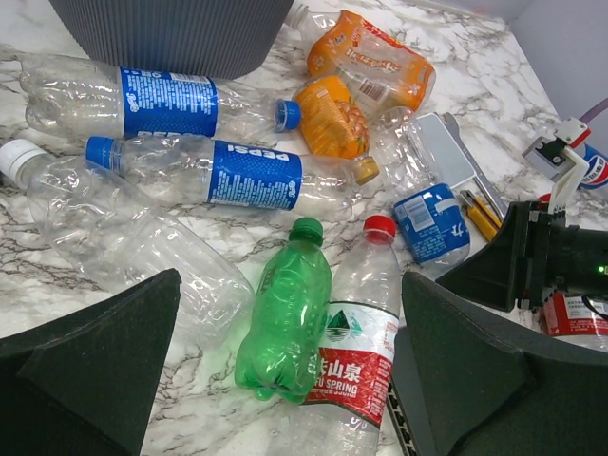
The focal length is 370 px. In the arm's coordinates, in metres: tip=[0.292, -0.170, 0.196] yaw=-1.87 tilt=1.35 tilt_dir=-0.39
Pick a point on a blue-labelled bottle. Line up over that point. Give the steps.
Blue-labelled bottle: at (427, 209)
Spot straight below the gripper: (225, 334)
Gap right in the image ≈ 0.193 m
Gap up in the image ≈ 0.140 m
Image right, in the arm's axes = (cos(yaw), sin(yaw)) = (cos(-1.87), sin(-1.87)) = (-0.295, -0.956)
Image up, in the arm's axes = (-sin(yaw), cos(yaw)) = (0.956, -0.295)
Move = gap right × image right + gap up × image up = 0.193 × (-0.295, -0.956) + 0.140 × (0.956, -0.295) = (0.077, -0.226) m
New position = tip + move = (0.292, -0.170) + (0.077, -0.226) = (0.369, -0.396) m
Distance to move = √(0.077² + (-0.226)²) = 0.239 m
Lined up already (within 0.02 m)? 0.239 ≥ 0.02, so no
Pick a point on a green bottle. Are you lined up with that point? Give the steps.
Green bottle: at (277, 356)
Spot straight below the gripper: (225, 334)
Gap right in the image ≈ 0.036 m
Gap up in the image ≈ -0.013 m
Image right, in the arm's axes = (cos(yaw), sin(yaw)) = (cos(-1.87), sin(-1.87)) = (-0.295, -0.956)
Image up, in the arm's axes = (-sin(yaw), cos(yaw)) = (0.956, -0.295)
Move = gap right × image right + gap up × image up = 0.036 × (-0.295, -0.956) + (-0.013) × (0.956, -0.295) = (-0.023, -0.031) m
New position = tip + move = (0.292, -0.170) + (-0.023, -0.031) = (0.269, -0.201) m
Distance to move = √((-0.023)² + (-0.031)²) = 0.039 m
Lined up (within 0.02 m)? 0.039 ≥ 0.02, so no
